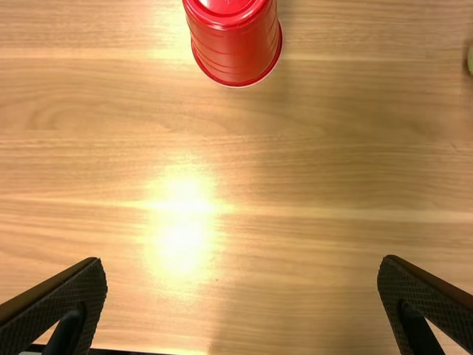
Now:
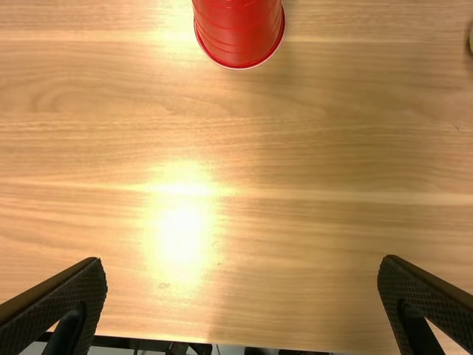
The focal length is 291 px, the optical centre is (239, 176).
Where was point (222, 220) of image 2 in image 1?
[219, 236]
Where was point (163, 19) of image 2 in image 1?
[160, 37]
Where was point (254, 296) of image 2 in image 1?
[252, 311]
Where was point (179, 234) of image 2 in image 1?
[178, 250]
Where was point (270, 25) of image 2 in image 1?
[267, 47]
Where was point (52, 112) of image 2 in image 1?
[51, 130]
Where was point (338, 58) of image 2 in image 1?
[335, 76]
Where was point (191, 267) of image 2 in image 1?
[190, 283]
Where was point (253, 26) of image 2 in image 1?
[249, 51]
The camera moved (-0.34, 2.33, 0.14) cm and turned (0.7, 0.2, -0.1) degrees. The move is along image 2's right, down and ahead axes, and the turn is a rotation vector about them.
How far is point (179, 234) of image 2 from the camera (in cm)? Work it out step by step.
In image 1: (178, 250)
Lens distortion: small
Corrected for the turn = (178, 250) rotated by (-0.7, -0.2, 0.1) degrees = (177, 254)
Shift in y = 254 − 234 = 20 px
Pixels from centre = 254 − 176 = 78 px
Depth = (focal length × move down − pixels from centre × move ahead) ÷ shift = (291 × 2.33 − 78 × 0.14) ÷ 20 = (678.03 − 10.92) ÷ 20 = 667.11 ÷ 20 = 33.4 cm
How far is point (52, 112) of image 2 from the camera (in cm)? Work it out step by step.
In image 1: (51, 130)
Lens distortion: small
Corrected for the turn = (51, 130) rotated by (-0.7, -0.2, 0.1) degrees = (50, 133)
Shift in y = 133 − 112 = 21 px
Pixels from centre = 133 − 176 = -43 px
Depth = (focal length × move down − pixels from centre × move ahead) ÷ shift = (291 × 2.33 − (-43) × 0.14) ÷ 21 = (678.03 − (-6.02)) ÷ 21 = 684.05 ÷ 21 = 32.6 cm
